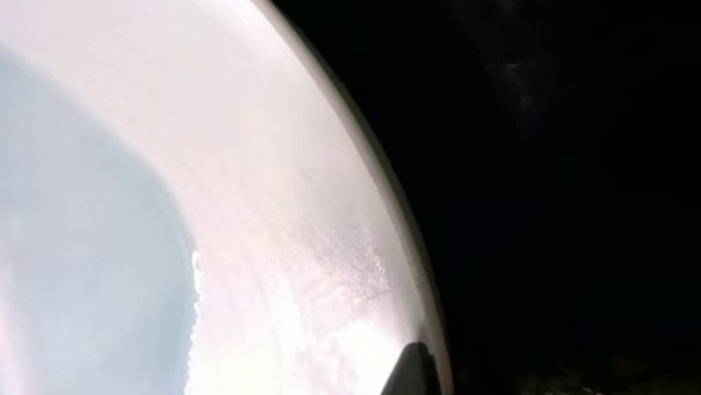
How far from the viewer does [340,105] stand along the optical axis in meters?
0.095

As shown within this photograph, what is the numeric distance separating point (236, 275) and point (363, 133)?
4.1cm

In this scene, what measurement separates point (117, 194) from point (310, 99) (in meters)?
0.049

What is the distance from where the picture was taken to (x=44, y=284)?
0.457 feet

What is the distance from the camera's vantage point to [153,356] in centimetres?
13.1

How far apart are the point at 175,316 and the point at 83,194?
0.102 ft

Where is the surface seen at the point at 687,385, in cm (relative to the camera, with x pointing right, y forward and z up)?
(5.2, 8.5, -2.9)

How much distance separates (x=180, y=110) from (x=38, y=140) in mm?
37

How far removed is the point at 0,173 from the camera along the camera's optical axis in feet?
0.444

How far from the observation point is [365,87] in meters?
0.091

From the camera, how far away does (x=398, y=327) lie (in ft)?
0.337

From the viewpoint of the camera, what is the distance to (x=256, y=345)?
11.9cm

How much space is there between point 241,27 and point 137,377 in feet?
0.267

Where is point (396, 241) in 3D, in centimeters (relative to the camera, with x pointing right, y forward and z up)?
(0.8, 9.8, -0.7)

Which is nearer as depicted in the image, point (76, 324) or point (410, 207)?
point (410, 207)

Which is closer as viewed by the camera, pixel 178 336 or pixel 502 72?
pixel 502 72

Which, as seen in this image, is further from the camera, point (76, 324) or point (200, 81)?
point (76, 324)

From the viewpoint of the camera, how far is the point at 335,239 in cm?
10.4

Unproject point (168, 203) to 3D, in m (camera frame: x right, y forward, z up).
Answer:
(-0.034, 0.118, -0.001)

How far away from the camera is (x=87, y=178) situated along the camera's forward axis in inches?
4.91
